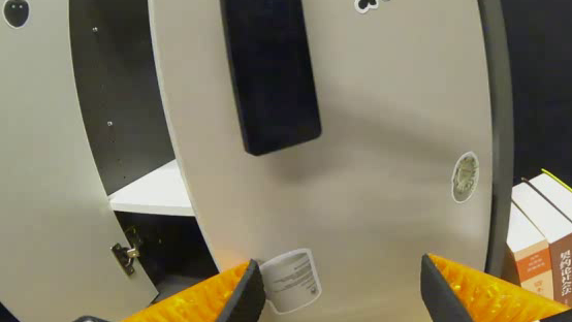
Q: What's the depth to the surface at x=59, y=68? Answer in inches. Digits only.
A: 14.9
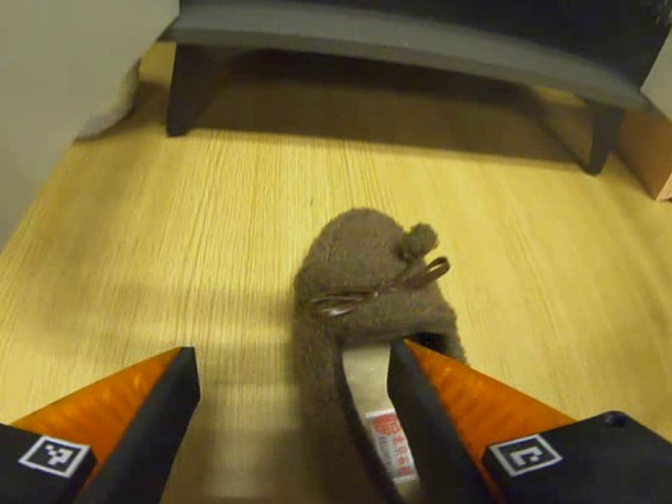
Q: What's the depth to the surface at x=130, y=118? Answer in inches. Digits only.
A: 13.8
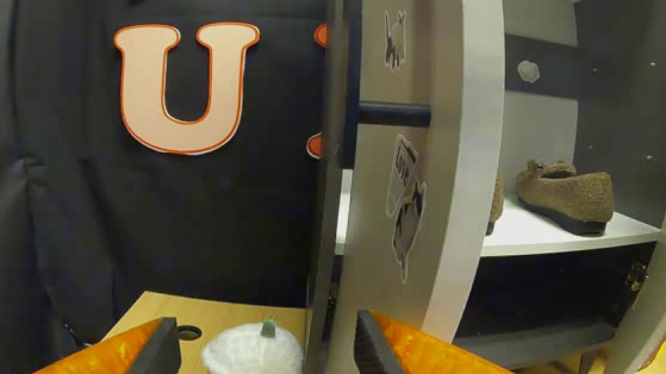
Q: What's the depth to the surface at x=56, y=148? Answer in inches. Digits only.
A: 27.4
